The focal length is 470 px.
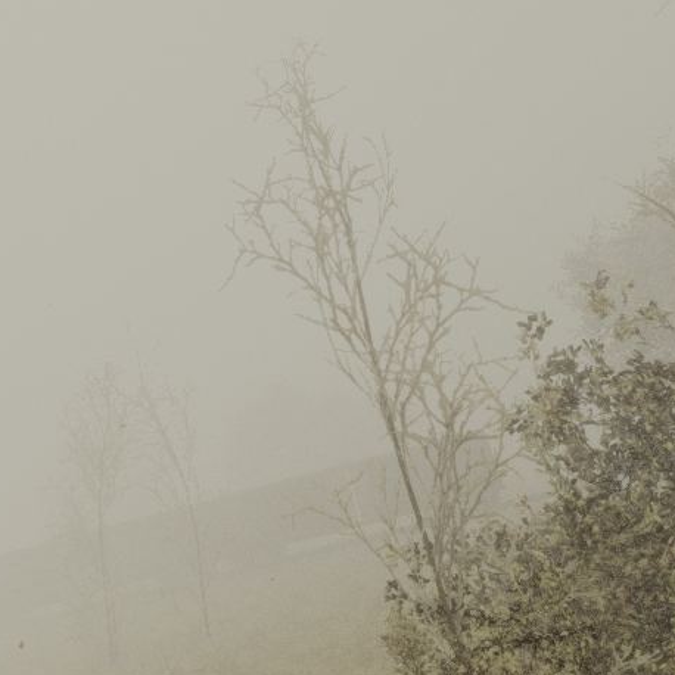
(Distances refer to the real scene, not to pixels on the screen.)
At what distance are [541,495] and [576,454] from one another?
26.7 meters

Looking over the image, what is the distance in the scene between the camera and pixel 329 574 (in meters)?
25.5

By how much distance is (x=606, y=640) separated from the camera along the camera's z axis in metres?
8.16

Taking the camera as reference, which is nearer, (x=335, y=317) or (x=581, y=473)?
(x=335, y=317)

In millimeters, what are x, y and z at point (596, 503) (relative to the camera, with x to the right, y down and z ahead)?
(3712, 2445, 7368)

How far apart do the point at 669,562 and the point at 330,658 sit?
10690 mm

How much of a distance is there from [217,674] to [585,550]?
1188 centimetres

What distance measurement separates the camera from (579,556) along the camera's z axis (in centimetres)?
832

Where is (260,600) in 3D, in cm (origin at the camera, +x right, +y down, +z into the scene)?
(-398, 1308, 2327)

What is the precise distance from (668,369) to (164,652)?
1948 centimetres

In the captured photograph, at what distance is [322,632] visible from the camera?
56.0 ft

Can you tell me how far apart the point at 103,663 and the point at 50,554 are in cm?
1630

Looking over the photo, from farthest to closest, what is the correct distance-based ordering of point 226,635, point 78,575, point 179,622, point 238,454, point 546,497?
1. point 238,454
2. point 78,575
3. point 546,497
4. point 179,622
5. point 226,635

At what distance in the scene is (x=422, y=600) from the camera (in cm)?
622

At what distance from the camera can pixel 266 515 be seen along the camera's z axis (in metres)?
30.9

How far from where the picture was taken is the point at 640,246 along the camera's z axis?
23.0 meters

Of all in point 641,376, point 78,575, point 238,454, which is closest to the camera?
point 641,376

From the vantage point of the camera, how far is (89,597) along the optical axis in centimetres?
1851

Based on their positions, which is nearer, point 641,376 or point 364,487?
point 641,376

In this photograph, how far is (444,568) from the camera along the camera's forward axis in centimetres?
808

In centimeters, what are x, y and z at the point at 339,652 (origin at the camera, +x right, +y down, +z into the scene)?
(-4, 947, 1437)

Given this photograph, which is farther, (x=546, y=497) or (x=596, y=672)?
(x=546, y=497)
